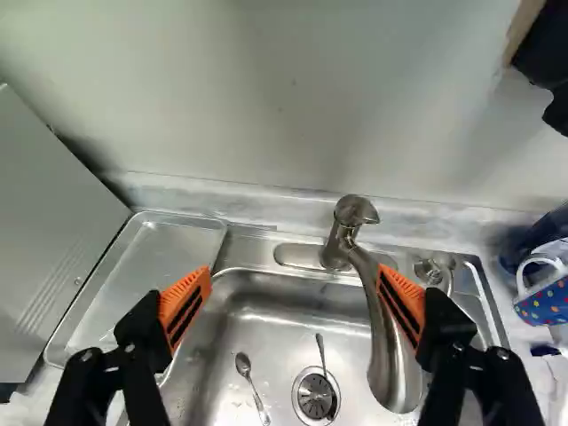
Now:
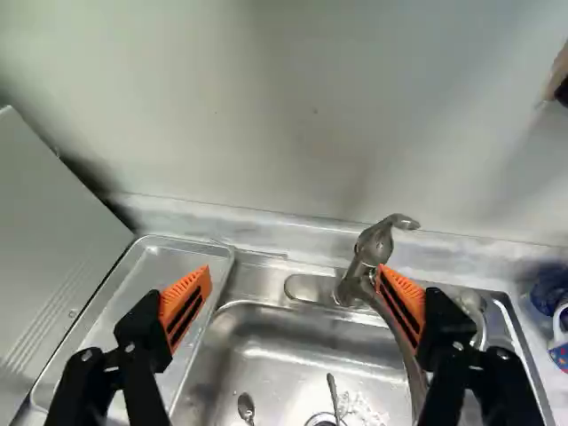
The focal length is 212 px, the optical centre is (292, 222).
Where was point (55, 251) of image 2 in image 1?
[57, 223]
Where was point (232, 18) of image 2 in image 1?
out of view
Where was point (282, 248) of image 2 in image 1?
[271, 219]
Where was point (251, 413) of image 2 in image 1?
[248, 368]
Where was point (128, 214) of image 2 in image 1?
[124, 191]
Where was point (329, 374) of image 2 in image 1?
[318, 334]
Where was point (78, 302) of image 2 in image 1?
[82, 271]
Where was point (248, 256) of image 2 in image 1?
[240, 229]
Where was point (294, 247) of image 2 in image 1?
[281, 217]
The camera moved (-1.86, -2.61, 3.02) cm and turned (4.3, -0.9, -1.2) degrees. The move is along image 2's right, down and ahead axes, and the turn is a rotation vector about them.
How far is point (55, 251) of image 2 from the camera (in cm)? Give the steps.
Same point in image 1: (57, 223)
Lens distortion: too large to triangulate
Depth by eye ≈ 32.4 cm
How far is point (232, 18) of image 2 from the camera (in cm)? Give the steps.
Same point in image 1: out of view, so can't triangulate
Depth by eye ≈ 20.9 cm
